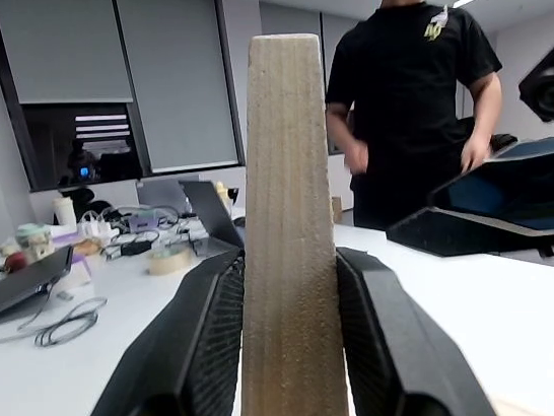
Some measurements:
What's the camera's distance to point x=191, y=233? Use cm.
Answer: Close to 122.4cm.
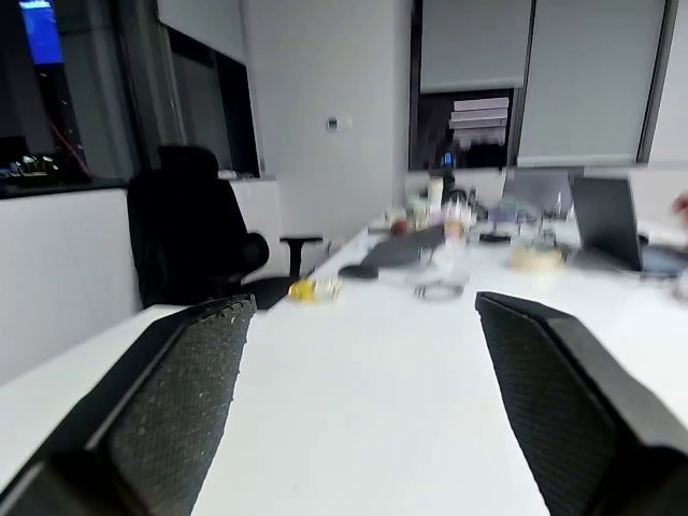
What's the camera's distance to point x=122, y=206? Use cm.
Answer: Close to 126.4cm.
